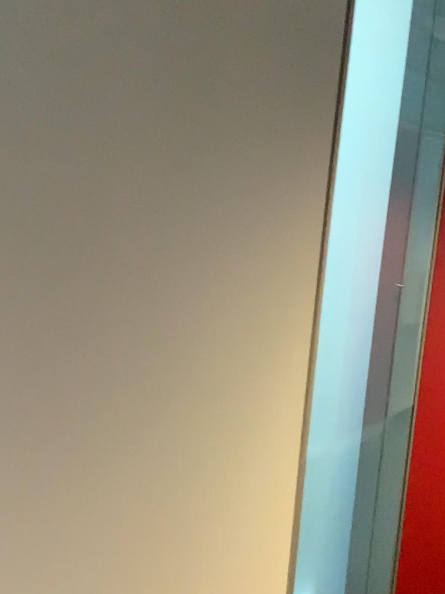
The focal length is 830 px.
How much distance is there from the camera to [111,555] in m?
0.80

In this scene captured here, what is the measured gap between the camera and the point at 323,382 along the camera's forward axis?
154cm

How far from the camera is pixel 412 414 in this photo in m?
1.59

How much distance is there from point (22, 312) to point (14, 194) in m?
0.09

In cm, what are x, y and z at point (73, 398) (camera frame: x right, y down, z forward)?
(-13, 9, 72)

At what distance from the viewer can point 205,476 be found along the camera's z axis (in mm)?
941

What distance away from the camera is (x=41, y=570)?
0.72 meters

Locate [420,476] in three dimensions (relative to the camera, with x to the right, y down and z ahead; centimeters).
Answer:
(39, 35, 166)

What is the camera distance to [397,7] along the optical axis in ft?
4.71

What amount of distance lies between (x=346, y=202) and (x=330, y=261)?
4.3 inches

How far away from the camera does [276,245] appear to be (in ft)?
3.31

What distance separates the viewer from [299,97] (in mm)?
1001

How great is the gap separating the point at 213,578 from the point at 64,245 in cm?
50

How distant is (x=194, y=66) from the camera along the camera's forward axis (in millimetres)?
807

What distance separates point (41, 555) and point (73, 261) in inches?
10.1

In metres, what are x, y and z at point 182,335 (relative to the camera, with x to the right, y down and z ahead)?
(-0.04, 0.04, 0.86)
